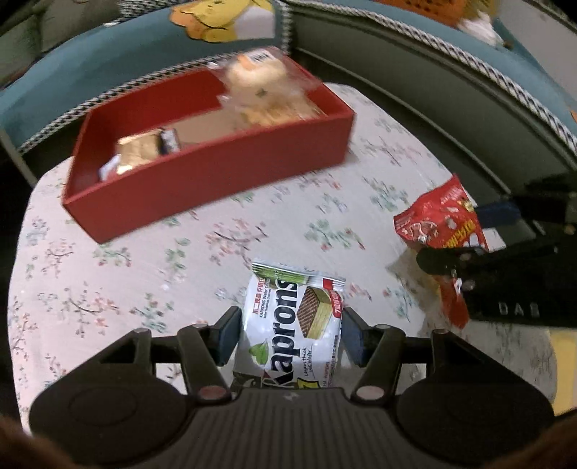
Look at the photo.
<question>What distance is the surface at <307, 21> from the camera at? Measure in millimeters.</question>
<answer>443 mm</answer>
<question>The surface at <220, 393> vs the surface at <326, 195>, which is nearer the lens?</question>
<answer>the surface at <220, 393></answer>
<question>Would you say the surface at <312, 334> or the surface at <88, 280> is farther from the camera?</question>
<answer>the surface at <88, 280></answer>
